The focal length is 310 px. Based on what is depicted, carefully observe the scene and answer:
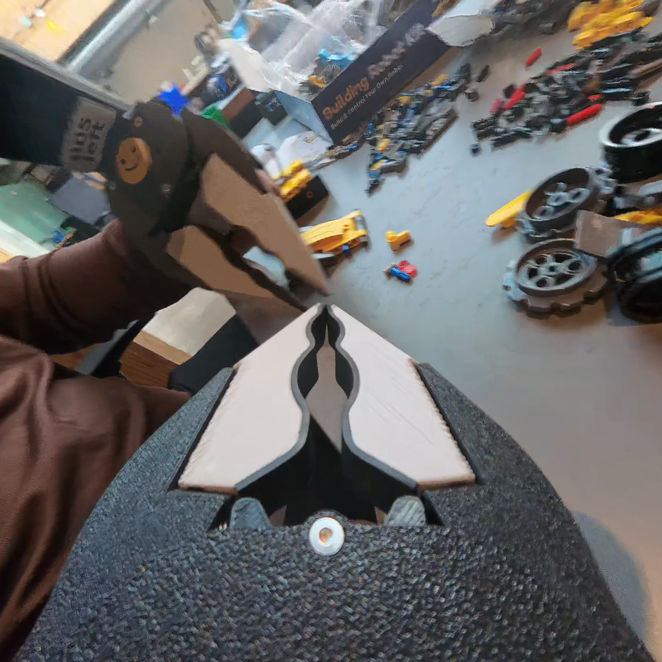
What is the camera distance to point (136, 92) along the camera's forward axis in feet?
15.194

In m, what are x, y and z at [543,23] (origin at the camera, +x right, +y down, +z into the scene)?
(0.195, -0.282, 0.293)

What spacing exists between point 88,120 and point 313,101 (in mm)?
286

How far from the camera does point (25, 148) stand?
0.478 ft

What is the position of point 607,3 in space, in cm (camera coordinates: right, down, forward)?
(20.9, -24.7, 24.2)

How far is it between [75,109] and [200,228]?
0.076 metres

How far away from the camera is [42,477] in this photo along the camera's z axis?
0.235 m

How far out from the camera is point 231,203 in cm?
17.6

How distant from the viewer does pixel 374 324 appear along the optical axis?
0.200m

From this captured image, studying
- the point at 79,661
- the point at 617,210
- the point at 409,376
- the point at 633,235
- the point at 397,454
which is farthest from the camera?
the point at 617,210

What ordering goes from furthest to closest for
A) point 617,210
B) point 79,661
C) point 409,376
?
point 617,210 → point 409,376 → point 79,661

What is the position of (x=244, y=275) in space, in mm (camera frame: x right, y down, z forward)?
(-50, -32, 180)

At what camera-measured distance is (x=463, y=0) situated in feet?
0.939

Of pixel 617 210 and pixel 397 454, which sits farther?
pixel 617 210

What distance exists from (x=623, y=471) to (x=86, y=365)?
2.176 feet

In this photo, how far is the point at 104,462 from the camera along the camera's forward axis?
271 millimetres

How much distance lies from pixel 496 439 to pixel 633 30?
0.977 ft

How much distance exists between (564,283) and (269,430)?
141mm

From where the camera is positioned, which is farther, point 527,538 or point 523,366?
point 523,366

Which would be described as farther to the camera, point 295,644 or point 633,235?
point 633,235

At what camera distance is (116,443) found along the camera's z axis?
0.288m

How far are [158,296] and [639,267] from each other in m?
0.382

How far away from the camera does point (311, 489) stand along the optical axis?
0.153 meters
